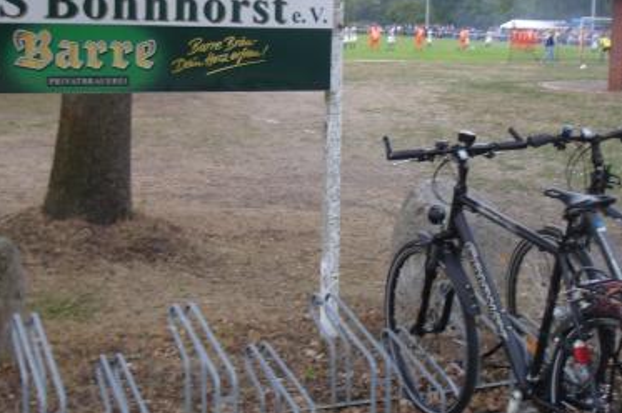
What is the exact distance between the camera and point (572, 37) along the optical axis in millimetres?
72236

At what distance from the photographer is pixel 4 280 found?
4778 millimetres

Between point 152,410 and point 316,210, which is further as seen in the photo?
point 316,210

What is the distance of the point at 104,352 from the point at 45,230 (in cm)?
202

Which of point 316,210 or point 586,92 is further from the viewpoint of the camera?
point 586,92

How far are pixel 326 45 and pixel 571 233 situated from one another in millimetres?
1639

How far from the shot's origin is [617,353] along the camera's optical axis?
3615mm

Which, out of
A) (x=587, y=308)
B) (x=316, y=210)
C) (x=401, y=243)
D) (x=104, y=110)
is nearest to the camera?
(x=587, y=308)

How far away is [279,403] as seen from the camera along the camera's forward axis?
14.7 feet

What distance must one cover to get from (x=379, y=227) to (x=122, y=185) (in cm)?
249

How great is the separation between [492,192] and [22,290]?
673 centimetres

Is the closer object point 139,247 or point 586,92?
point 139,247

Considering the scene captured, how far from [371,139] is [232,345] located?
10.2 meters

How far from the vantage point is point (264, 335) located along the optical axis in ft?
17.9

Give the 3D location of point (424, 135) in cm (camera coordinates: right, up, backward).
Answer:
(169, 106, -1591)

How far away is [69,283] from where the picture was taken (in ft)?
20.9

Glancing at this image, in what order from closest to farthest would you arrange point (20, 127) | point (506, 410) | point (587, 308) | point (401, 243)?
point (587, 308), point (506, 410), point (401, 243), point (20, 127)

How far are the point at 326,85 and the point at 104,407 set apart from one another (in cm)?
180

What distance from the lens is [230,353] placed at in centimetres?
524

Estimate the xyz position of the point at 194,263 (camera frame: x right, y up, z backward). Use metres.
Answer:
(-0.77, -0.38, -7.00)

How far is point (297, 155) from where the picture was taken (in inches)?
529

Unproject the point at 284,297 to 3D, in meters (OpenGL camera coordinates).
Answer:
(-0.16, -0.54, -6.37)

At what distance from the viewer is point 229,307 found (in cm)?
606
